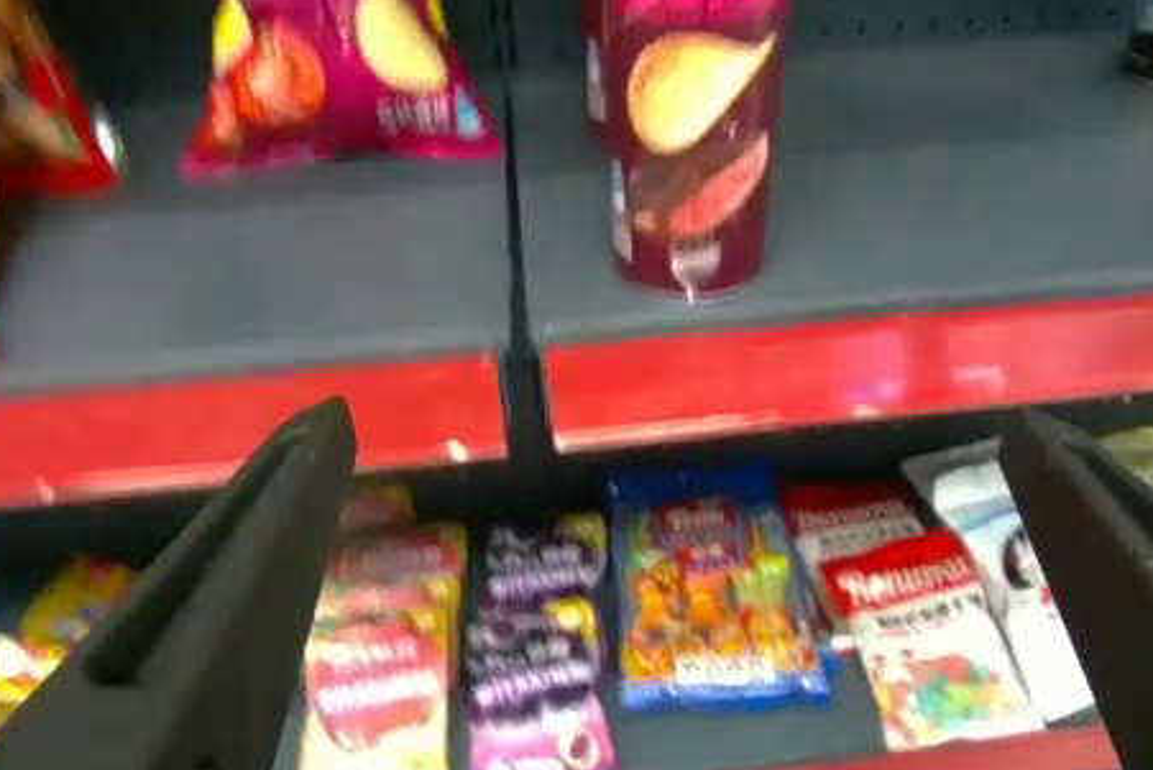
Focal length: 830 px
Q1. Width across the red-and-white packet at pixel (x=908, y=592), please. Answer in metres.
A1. That'd be about 0.111 m.

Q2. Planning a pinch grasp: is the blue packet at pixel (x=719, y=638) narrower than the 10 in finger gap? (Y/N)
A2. Y

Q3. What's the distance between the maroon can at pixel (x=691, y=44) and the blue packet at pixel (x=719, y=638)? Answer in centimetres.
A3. Close to 47.8 cm.

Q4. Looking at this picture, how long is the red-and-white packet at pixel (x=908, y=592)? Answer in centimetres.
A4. I'd put the red-and-white packet at pixel (x=908, y=592) at 16.5 cm.

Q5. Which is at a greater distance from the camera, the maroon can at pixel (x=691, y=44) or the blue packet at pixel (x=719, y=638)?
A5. The blue packet is further.

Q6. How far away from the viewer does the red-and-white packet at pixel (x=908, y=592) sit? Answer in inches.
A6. Maybe 26.7 in.

